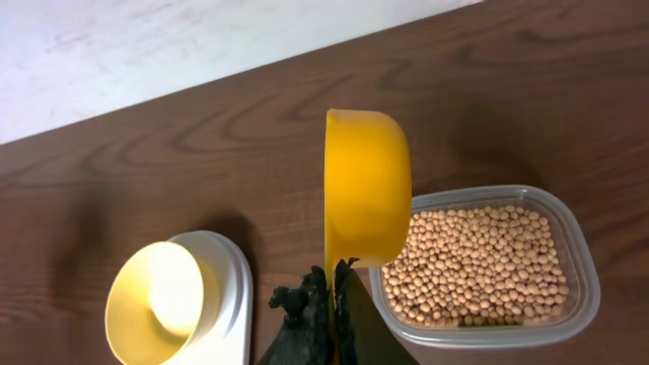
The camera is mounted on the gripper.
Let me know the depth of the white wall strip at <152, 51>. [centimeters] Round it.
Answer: Somewhere near 47 cm.
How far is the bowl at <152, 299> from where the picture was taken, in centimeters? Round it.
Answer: 37 cm.
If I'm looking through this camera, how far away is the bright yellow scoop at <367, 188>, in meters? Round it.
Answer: About 0.10 m.
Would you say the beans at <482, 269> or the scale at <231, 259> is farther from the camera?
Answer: I'd go with the scale.
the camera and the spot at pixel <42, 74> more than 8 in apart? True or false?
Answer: true
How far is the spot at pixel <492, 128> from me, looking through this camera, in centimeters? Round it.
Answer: Around 37 cm.
